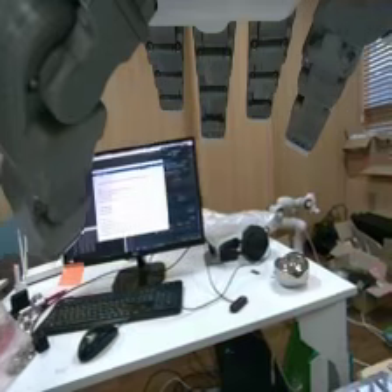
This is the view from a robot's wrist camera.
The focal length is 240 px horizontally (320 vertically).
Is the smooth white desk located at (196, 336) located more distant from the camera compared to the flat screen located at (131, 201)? No.
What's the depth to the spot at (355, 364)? 1.461 metres or so.
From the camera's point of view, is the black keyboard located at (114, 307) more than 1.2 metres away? No.
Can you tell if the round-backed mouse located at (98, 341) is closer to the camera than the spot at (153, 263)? Yes.
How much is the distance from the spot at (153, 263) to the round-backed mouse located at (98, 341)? About 0.423 metres apart.
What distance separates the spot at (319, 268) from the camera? It's roughly 0.841 metres from the lens.
